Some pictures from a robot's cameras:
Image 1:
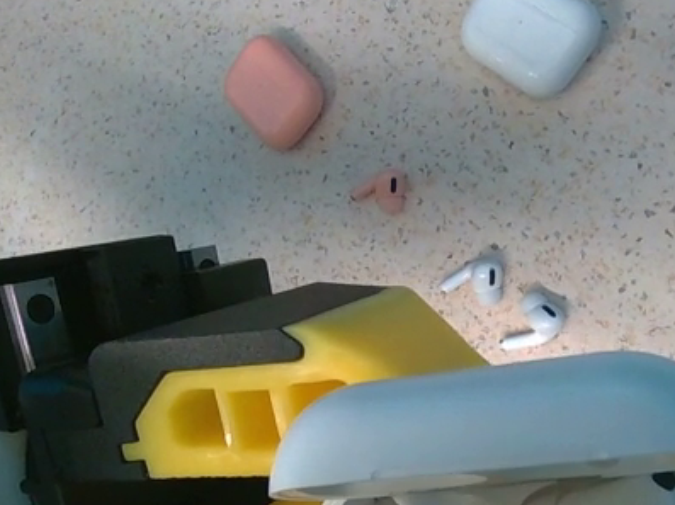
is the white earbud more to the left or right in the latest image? right
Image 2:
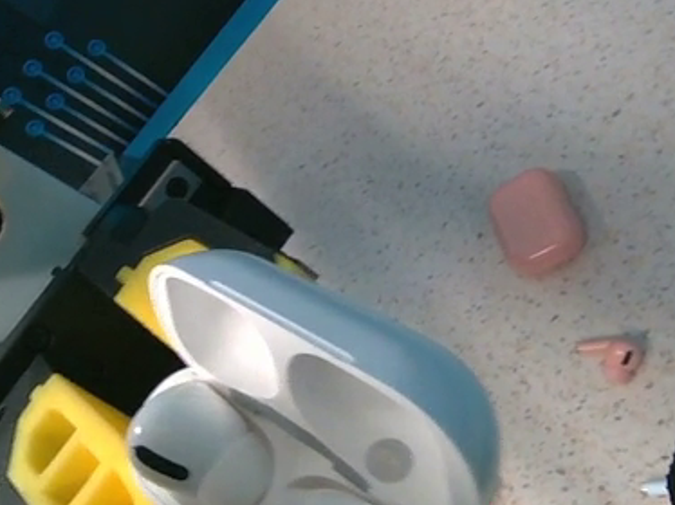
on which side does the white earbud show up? left
